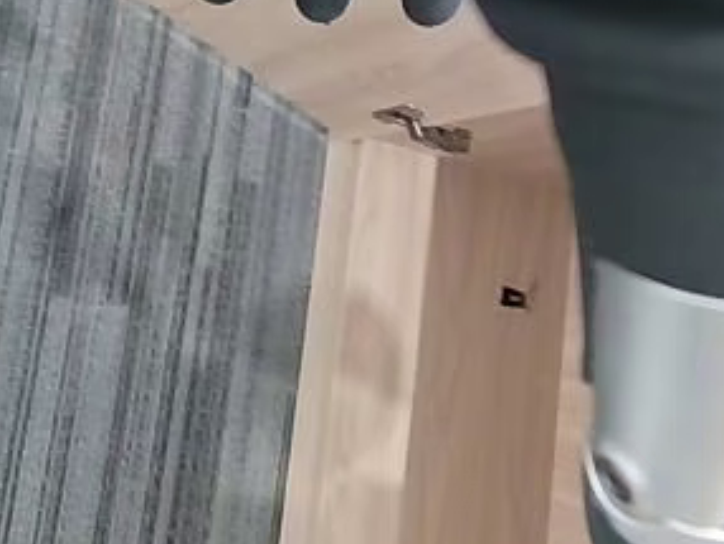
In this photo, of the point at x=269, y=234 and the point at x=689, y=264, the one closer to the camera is the point at x=689, y=264.
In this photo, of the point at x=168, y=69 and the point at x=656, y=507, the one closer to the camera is the point at x=656, y=507.
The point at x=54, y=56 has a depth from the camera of 0.637 m.
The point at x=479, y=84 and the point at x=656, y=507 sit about 0.566 m from each other.
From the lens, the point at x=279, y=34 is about 0.647 m away.
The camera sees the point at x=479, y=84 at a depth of 0.629 m.
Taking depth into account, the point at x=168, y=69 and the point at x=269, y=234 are 0.189 m apart.
